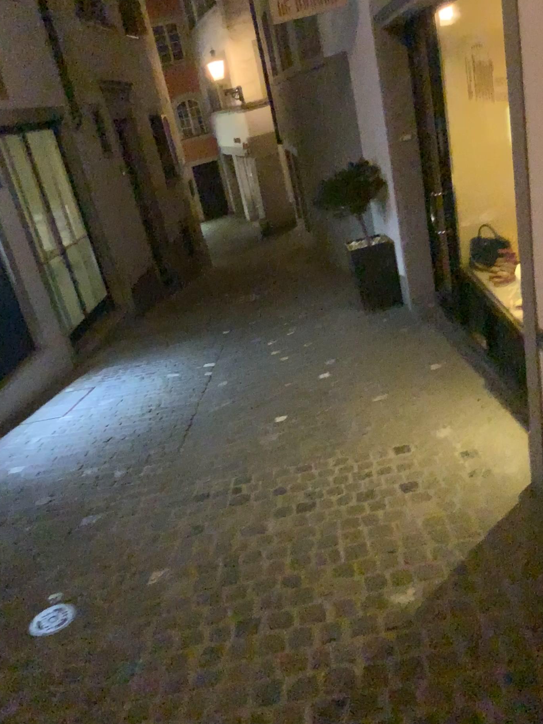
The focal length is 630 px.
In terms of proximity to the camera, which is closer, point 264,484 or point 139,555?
point 139,555

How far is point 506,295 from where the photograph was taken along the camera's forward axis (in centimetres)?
383

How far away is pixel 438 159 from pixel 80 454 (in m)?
3.32

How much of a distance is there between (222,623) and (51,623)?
734 mm

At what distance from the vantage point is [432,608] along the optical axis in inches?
83.7

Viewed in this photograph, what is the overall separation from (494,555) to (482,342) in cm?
201

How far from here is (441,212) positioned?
4.80m

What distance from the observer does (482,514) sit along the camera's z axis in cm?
259

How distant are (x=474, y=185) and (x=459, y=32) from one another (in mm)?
1020

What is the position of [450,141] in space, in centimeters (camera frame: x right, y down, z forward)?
(130, -160, 454)

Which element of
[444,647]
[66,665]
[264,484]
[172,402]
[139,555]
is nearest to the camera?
[444,647]

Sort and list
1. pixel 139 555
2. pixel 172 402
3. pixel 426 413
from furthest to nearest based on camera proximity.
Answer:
pixel 172 402 → pixel 426 413 → pixel 139 555

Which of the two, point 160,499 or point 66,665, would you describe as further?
point 160,499

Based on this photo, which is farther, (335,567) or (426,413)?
(426,413)

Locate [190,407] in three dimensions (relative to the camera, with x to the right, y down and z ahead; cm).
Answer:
(-62, 35, 480)

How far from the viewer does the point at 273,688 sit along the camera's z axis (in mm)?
1965

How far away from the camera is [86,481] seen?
3819 millimetres

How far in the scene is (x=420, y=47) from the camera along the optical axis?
4.36 metres

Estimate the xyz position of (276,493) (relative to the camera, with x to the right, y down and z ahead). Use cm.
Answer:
(2, 67, 319)

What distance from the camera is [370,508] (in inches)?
112

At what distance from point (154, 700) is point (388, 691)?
2.47 ft

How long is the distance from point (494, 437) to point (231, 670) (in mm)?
1848

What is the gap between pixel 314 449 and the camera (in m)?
3.60
